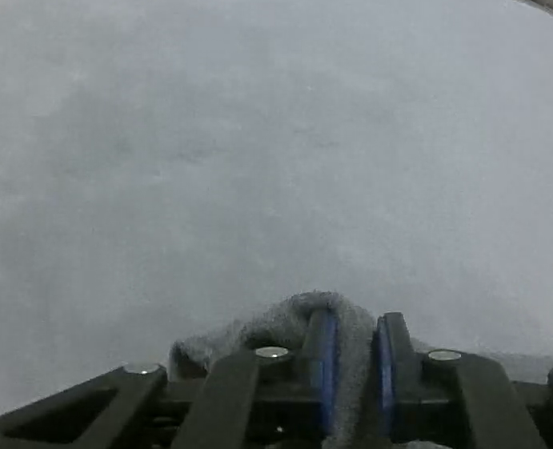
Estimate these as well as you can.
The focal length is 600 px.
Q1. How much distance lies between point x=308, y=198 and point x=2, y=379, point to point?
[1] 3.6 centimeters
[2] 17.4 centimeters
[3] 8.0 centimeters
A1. 2

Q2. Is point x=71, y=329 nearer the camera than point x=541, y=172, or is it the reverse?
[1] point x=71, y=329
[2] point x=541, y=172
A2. 1

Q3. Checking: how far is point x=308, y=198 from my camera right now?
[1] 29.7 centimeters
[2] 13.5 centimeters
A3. 1

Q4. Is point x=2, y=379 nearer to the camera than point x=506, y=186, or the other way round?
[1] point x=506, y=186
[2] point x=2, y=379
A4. 2

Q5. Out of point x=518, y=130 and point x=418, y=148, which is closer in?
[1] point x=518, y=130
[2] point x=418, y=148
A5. 2

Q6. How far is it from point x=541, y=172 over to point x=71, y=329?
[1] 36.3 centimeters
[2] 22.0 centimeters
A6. 1

